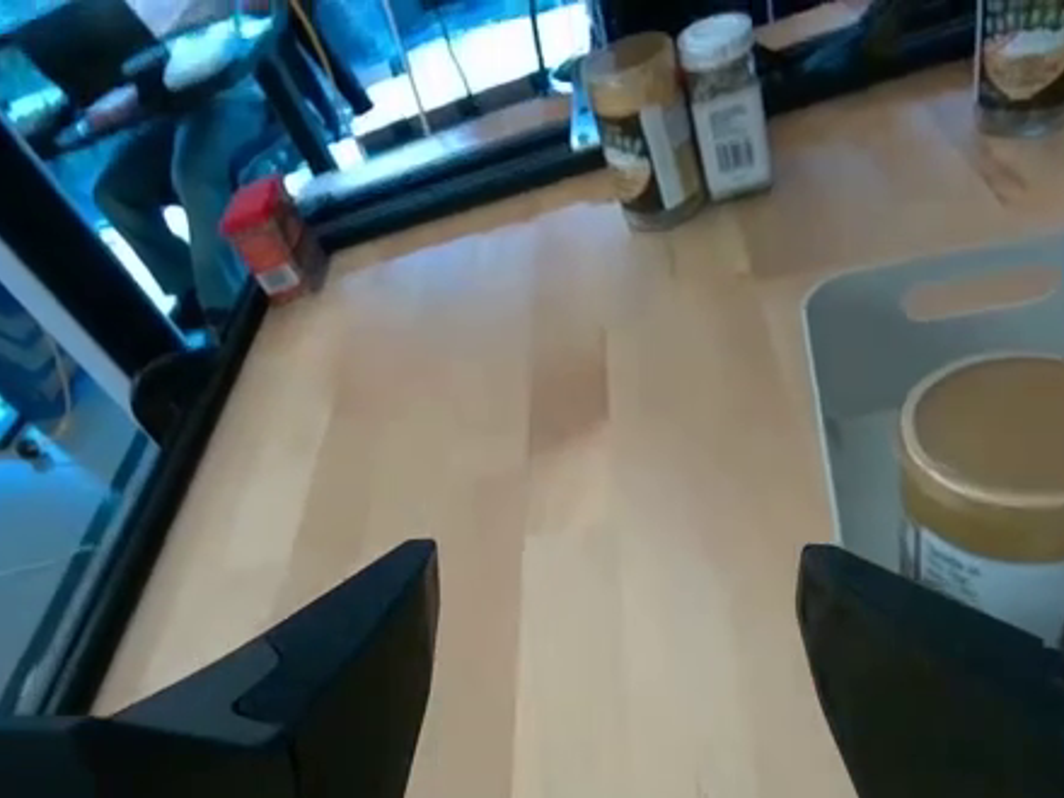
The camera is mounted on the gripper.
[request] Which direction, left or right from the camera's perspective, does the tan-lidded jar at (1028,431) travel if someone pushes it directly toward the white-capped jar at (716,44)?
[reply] left
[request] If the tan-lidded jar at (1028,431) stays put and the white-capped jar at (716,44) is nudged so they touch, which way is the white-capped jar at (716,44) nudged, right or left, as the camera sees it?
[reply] right
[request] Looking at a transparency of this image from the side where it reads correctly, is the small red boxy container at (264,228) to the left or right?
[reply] left
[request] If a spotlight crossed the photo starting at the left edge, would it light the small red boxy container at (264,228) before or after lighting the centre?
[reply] before
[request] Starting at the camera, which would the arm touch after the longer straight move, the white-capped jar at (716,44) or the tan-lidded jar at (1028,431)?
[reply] the white-capped jar
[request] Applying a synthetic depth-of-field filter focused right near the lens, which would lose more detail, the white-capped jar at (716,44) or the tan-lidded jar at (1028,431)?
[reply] the white-capped jar
